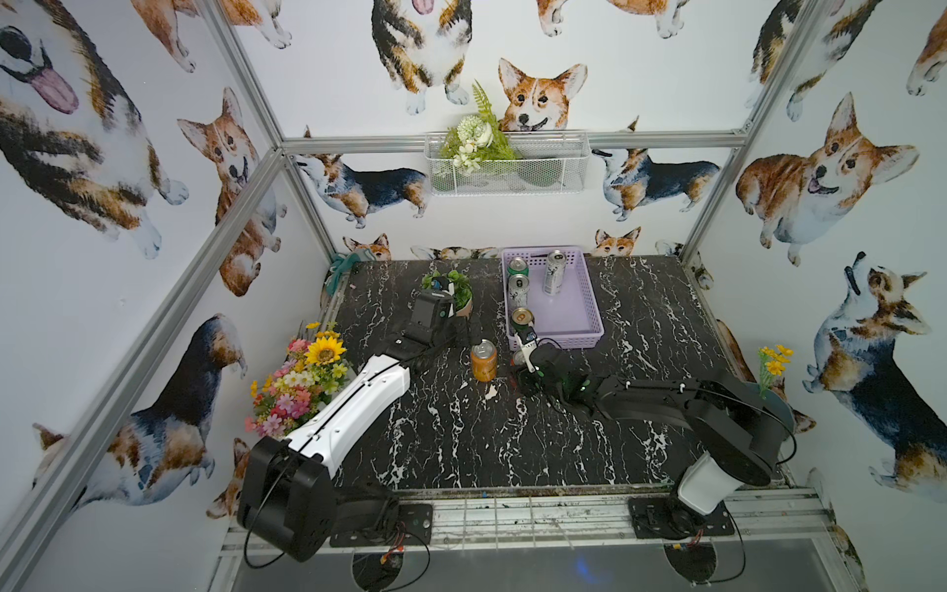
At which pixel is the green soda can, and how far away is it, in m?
(517, 265), 1.074 m
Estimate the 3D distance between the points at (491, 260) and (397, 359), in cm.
73.6
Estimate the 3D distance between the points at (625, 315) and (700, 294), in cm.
31.4
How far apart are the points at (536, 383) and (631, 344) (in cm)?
38.2
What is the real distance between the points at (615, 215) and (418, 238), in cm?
63.7
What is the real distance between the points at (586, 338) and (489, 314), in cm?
29.6
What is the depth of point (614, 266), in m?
1.229
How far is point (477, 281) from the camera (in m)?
1.188
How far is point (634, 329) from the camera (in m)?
1.067
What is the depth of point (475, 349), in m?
0.896
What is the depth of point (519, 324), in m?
0.946
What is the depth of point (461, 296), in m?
0.975
